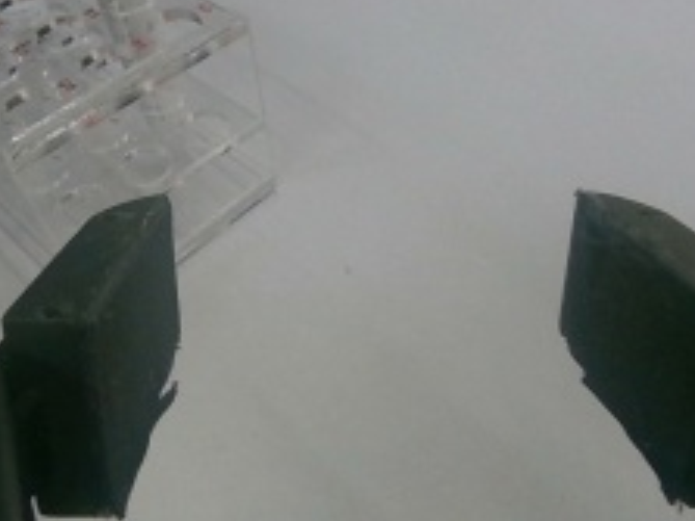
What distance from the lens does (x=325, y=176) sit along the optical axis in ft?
0.832

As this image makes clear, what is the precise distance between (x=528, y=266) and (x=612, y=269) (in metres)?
0.137

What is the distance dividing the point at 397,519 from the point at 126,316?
0.121 metres

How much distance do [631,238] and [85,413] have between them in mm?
69

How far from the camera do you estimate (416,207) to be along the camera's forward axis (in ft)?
0.797

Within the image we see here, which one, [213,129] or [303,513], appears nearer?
[303,513]

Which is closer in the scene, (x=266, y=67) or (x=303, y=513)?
(x=303, y=513)

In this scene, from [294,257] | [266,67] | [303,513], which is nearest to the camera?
[303,513]

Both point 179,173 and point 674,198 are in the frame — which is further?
point 674,198

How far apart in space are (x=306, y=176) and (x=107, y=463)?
0.188 m

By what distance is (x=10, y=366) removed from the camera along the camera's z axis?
7.2 cm

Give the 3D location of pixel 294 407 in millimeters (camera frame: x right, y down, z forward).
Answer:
(-16, 43, 198)

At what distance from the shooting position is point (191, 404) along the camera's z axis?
199 mm

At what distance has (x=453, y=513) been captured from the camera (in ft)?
0.584

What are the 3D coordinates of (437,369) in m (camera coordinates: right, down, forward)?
(0.027, 0.032, 0.204)

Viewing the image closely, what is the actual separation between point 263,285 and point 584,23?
195mm

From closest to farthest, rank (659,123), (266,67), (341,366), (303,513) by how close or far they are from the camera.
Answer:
(303,513), (341,366), (659,123), (266,67)

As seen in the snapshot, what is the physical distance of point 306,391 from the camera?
201 mm

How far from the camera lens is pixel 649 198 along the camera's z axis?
0.793ft

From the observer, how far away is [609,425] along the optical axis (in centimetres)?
19.1

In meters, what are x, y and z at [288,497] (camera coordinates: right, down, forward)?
(-0.016, 0.063, 0.182)

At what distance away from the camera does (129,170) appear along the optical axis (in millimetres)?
214

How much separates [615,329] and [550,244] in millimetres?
144
